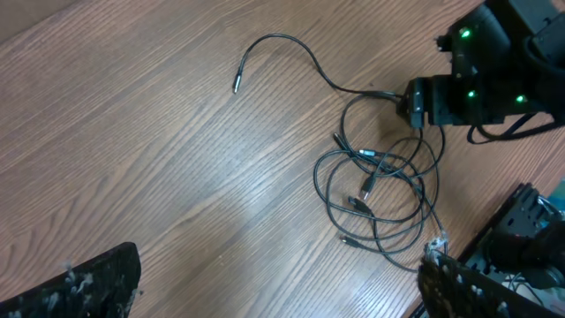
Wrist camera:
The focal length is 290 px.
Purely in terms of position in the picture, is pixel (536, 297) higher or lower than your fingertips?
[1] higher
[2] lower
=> [2]
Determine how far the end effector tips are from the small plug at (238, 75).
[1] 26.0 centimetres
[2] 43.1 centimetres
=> [2]
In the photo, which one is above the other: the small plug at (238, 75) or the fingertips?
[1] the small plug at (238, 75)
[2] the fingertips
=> [1]
